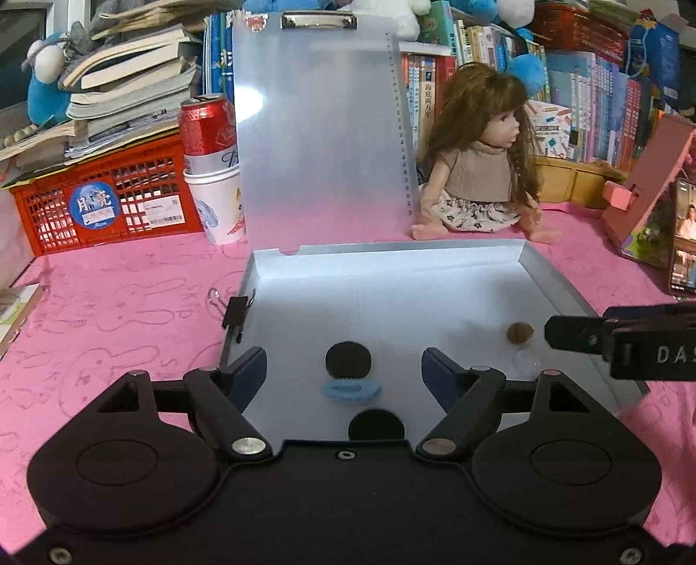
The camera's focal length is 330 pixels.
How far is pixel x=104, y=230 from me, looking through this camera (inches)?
Looks like 16.0 in.

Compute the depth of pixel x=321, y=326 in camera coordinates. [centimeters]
Approximately 26.8 cm.

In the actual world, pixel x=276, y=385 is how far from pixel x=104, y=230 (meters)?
Somewhere around 0.409 m.

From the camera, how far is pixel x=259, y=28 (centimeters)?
I'd say 31.4 cm.

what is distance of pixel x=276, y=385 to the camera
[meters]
Estimated at 0.218 m.

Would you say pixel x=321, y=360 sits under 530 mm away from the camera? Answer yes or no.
Yes

